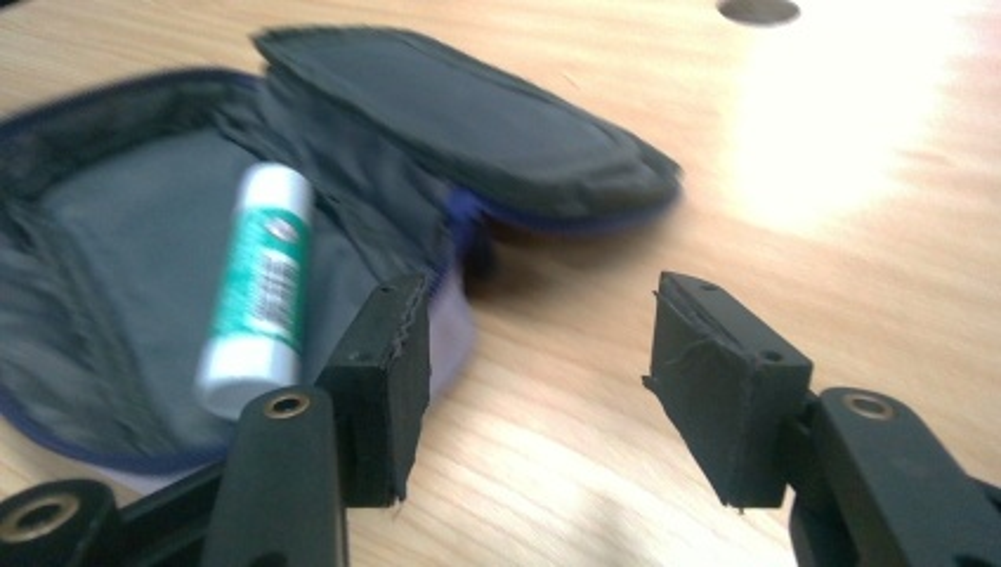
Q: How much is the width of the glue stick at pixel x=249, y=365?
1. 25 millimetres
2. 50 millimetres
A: 1.
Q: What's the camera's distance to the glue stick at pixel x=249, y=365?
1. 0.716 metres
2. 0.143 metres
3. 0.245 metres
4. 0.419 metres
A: 2.
